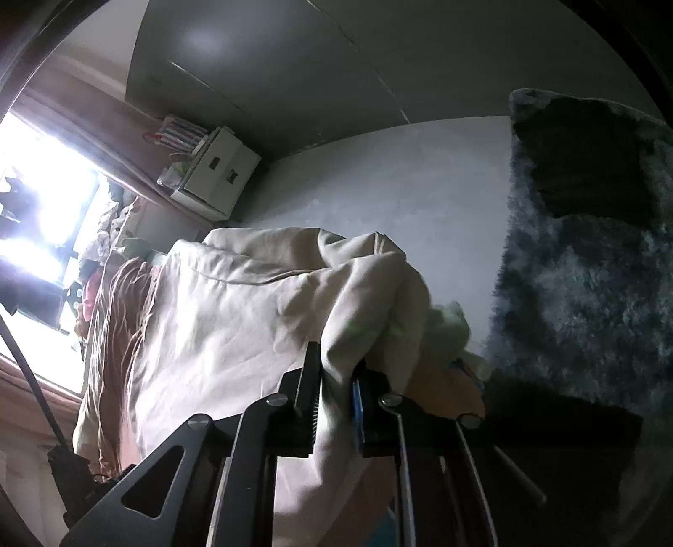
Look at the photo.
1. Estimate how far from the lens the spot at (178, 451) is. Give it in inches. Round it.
2
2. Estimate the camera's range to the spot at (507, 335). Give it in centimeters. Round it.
50
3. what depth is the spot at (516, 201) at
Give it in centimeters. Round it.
62
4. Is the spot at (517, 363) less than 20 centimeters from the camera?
no
